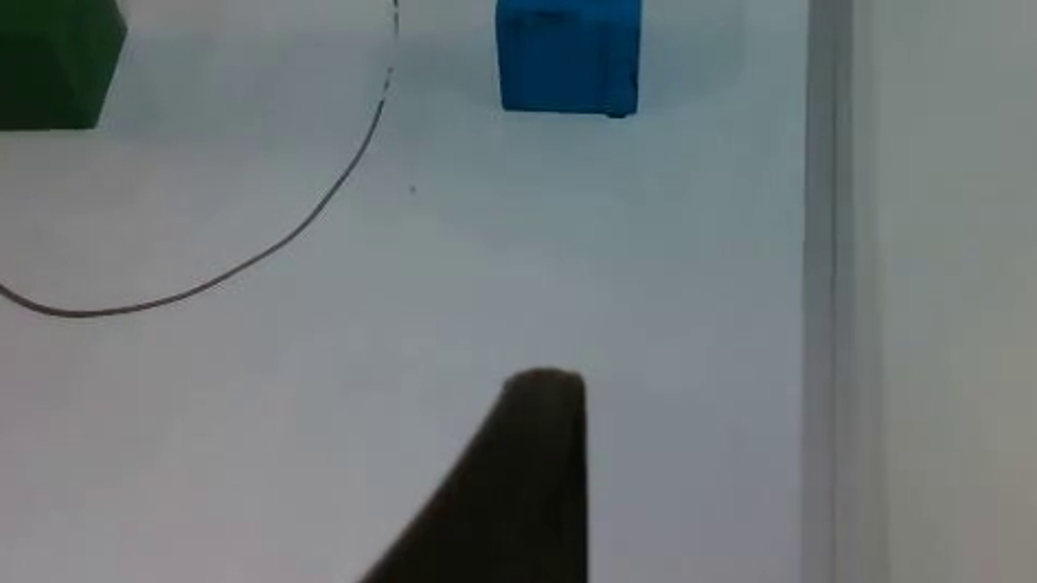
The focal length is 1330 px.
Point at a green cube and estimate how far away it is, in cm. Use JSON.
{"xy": [29, 33], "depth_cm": 44.0}
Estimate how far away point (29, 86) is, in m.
0.456
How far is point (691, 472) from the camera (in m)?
0.394
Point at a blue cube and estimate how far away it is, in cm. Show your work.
Location: (575, 16)
Opposite edges: (496, 13), (640, 20)
Size in the image = √((640 - 496)² + (20 - 13)²) = 144 px
Real size ≈ 4.9 cm
Distance = focal length · real size / size in the image = 1330 · 4.9 / 144 = 45.3 cm
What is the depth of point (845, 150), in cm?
47.3
